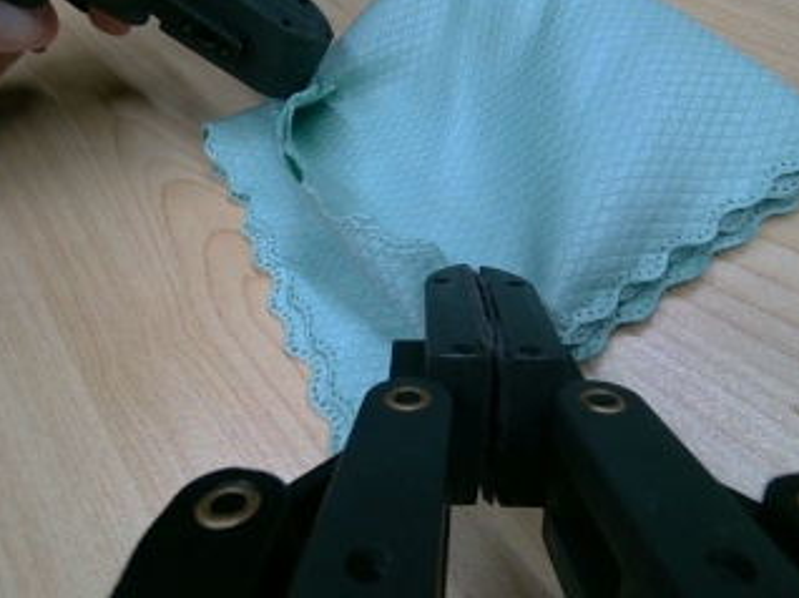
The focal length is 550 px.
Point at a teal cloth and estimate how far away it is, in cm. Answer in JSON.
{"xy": [541, 136], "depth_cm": 12.3}
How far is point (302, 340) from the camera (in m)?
0.125
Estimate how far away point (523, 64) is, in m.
0.131
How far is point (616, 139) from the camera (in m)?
0.119
